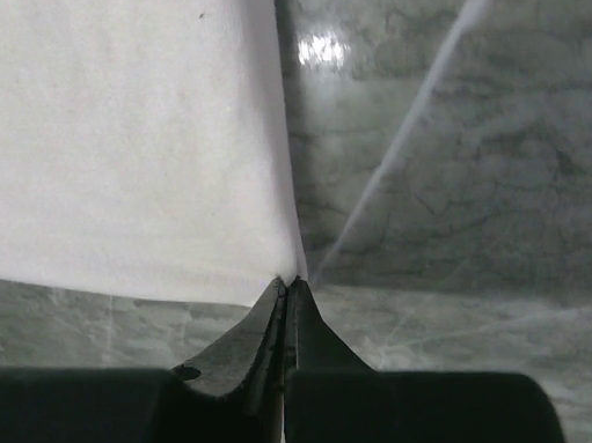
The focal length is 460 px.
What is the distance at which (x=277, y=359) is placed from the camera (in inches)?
3.27

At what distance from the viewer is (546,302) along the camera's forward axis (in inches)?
5.16

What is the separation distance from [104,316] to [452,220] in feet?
0.548

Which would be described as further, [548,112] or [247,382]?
[548,112]

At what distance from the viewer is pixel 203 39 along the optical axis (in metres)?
0.106

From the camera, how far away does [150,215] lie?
0.147 m

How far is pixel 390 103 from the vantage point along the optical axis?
0.107 meters

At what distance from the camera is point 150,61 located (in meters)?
0.114

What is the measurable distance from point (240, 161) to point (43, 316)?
17.0cm

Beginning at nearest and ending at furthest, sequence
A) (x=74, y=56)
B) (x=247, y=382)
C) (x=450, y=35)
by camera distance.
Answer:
(x=247, y=382) → (x=450, y=35) → (x=74, y=56)

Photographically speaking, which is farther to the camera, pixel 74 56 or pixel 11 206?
pixel 11 206

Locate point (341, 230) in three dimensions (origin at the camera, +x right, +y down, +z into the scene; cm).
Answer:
(1.4, 0.3, 13.7)

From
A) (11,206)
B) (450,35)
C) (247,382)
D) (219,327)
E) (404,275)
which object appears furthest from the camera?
(219,327)

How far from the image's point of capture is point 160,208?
144mm

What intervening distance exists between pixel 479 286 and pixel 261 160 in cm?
7.5

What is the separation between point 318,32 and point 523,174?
5.9 centimetres

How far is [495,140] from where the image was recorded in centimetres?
10.5

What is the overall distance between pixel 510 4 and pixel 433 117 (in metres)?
0.027

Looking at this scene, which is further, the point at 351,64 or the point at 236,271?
the point at 236,271

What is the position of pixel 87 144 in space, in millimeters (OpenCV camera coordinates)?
(-62, -23, 136)

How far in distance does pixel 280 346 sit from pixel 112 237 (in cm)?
9.0

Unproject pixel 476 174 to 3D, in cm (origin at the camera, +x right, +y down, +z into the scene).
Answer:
(4.5, -1.2, 11.2)

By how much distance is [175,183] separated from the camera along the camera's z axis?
137mm
